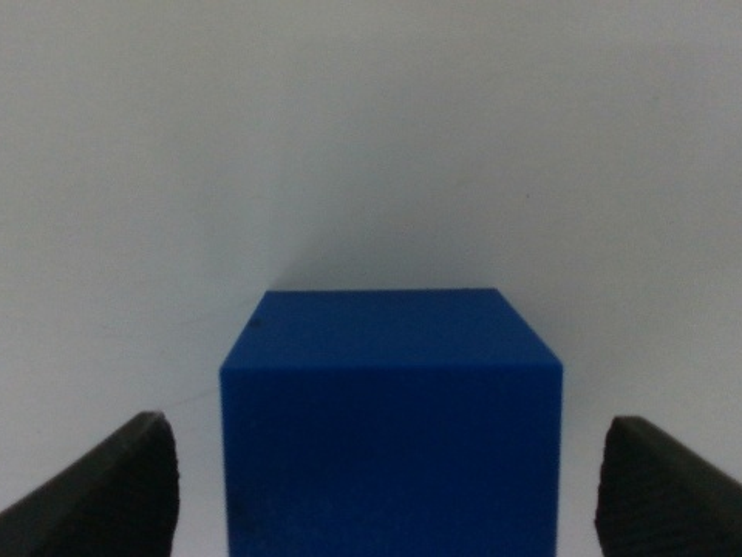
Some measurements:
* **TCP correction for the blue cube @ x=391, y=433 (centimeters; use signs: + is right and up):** 0.0, 1.2
